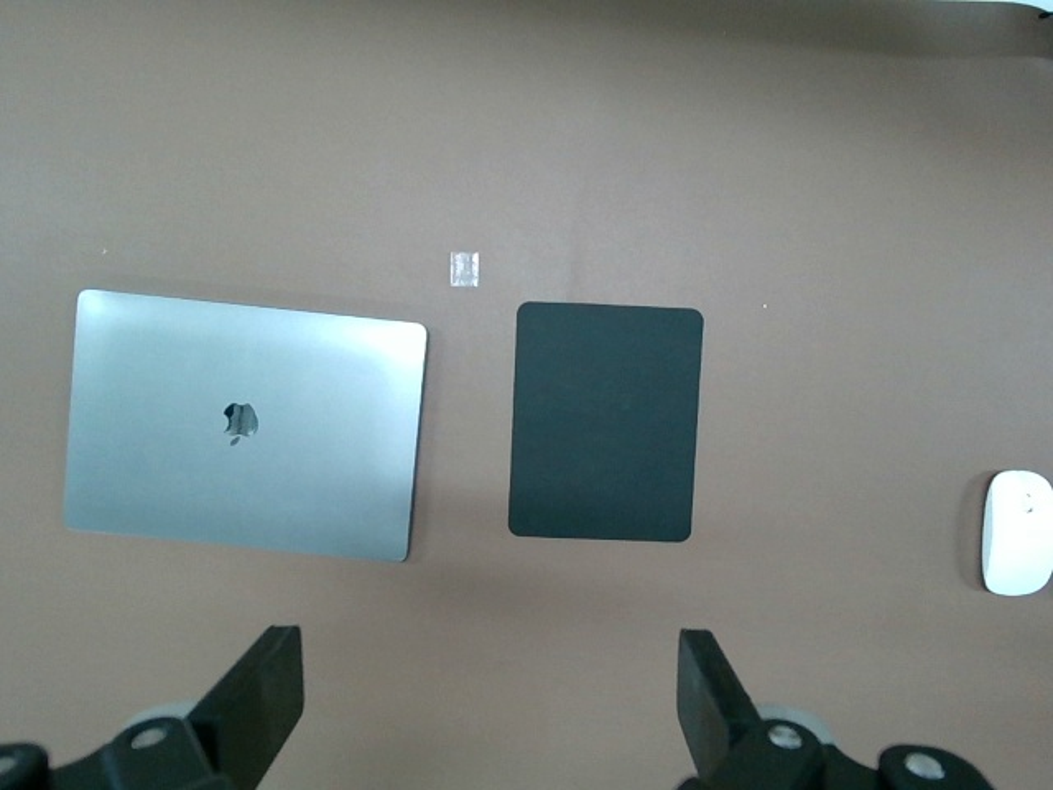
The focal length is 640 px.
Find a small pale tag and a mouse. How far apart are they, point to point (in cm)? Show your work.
Small pale tag: pixel (464, 267), depth ≈ 55.5 cm
Mouse: pixel (1017, 530), depth ≈ 55.5 cm
Difference in the image plane ≈ 53.7 cm
Depth difference = 55.5 − 55.5 = 0.0 cm
Total distance = √(difference in the image plane² + depth difference²) = √(53.7² + 0.0²) = 53.7 cm
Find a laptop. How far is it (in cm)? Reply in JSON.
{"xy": [242, 423], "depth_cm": 55.3}
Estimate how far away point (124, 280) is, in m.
0.554
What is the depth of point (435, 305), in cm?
55.7
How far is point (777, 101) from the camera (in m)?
0.550
